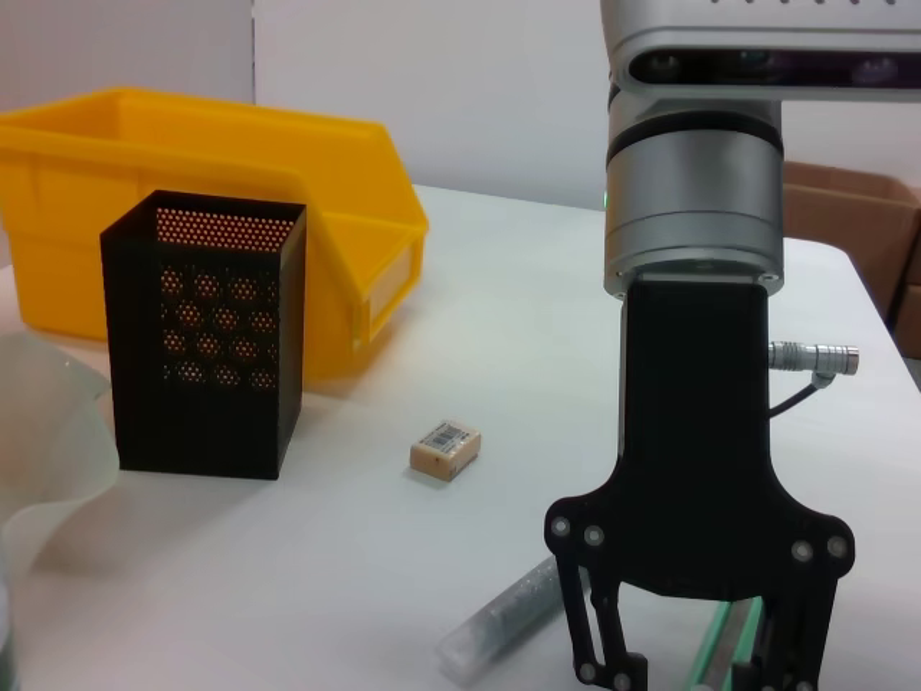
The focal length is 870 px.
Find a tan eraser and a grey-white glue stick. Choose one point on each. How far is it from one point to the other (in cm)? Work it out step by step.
Tan eraser: at (442, 449), depth ≈ 41.0 cm
Grey-white glue stick: at (498, 619), depth ≈ 31.1 cm
Offset in the image plane ≈ 5.3 cm
Depth offset = 41.0 - 31.1 = 9.9 cm
Distance = sqrt(offset in the image plane^2 + depth offset^2) = sqrt(5.3^2 + 9.9^2) = 11.2 cm
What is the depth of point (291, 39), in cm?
89.2
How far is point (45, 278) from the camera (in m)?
0.492
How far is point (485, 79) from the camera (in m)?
0.876
